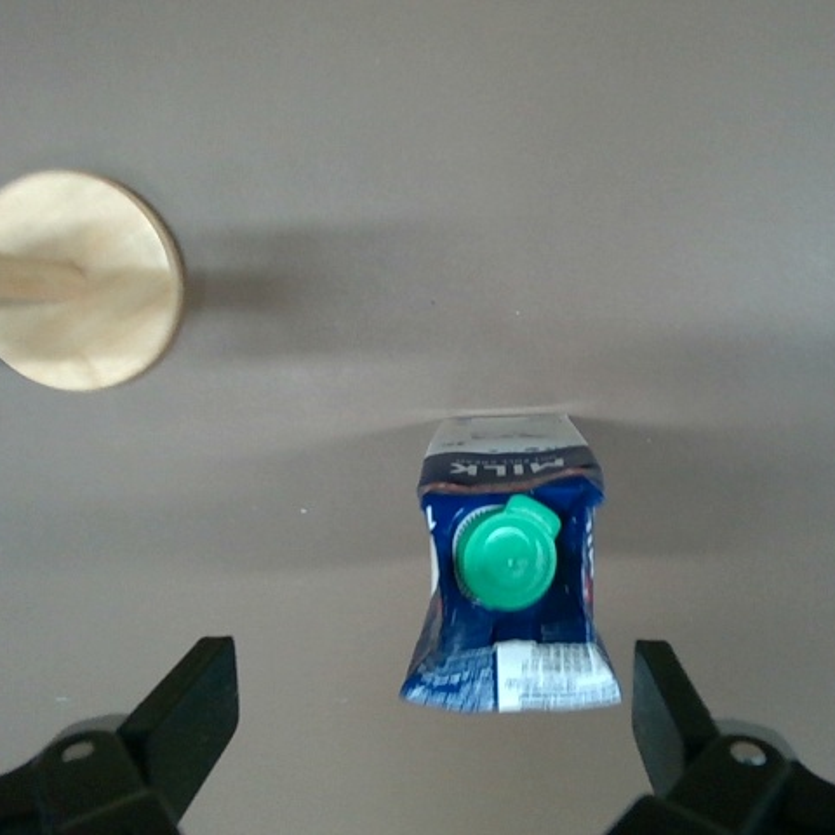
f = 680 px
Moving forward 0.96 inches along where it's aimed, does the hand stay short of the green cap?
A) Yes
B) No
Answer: A
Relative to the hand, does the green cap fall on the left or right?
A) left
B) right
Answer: B
